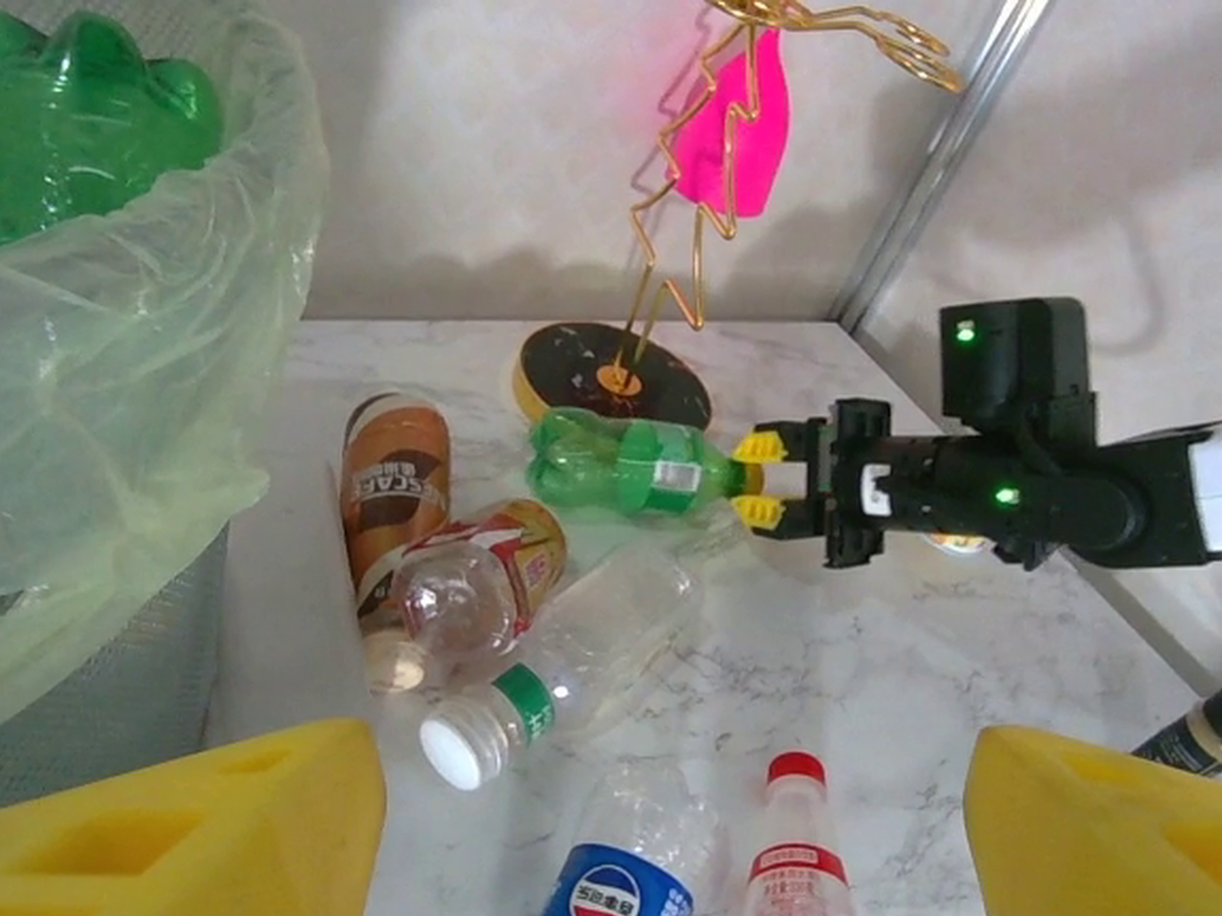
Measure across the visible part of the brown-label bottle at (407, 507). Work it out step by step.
Real size ~ 5.5 cm
Endpoints: (341, 507), (449, 507)
Size in the image = 449 - 341 = 108 px
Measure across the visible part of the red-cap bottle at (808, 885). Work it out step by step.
Real size ~ 4.5 cm
Endpoints: (747, 885), (849, 885)
Size in the image = 849 - 747 = 102 px
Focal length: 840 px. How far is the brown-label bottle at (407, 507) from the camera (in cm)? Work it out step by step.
Distance = focal length * real size / size in the image = 840 * 5.5 / 108 = 42.8 cm
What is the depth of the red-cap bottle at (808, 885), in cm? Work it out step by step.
Distance = focal length * real size / size in the image = 840 * 4.5 / 102 = 37.1 cm
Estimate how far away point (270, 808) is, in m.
0.072
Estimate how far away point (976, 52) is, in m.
0.755
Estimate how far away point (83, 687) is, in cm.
21.6
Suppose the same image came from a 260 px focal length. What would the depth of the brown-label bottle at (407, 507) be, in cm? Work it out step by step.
Distance = focal length * real size / size in the image = 260 * 5.5 / 108 = 13.2 cm
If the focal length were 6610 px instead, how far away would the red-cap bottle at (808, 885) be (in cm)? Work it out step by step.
Distance = focal length * real size / size in the image = 6610 * 4.5 / 102 = 291.6 cm
